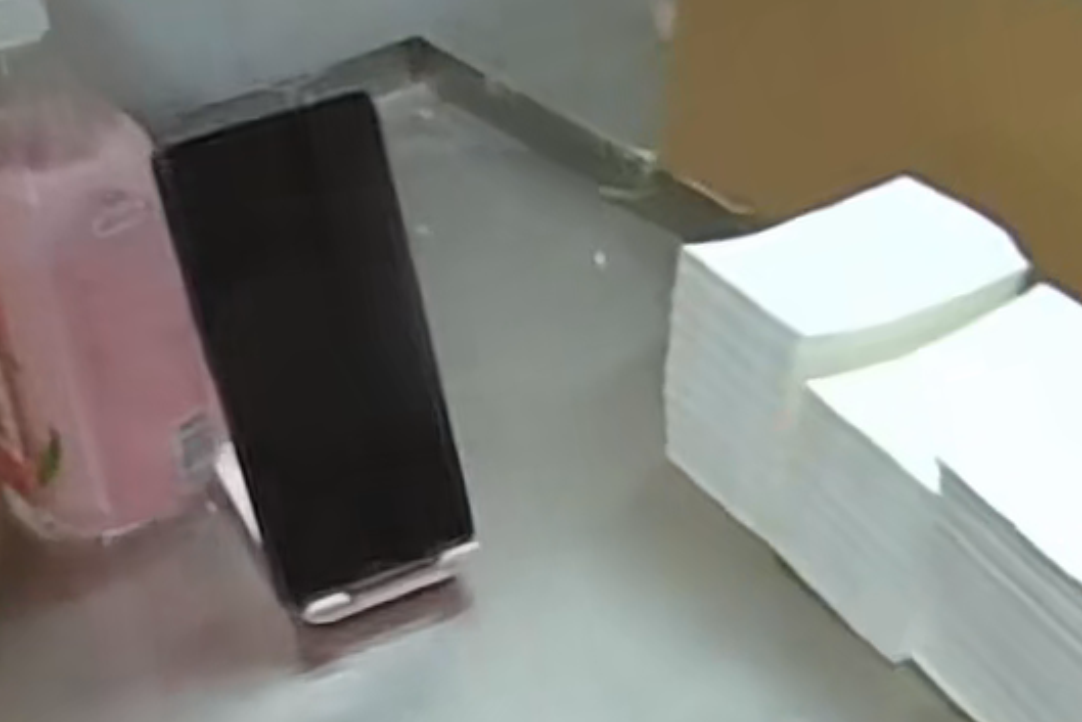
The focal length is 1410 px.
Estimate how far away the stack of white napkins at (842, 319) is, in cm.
52.3
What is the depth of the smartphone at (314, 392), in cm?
47.5
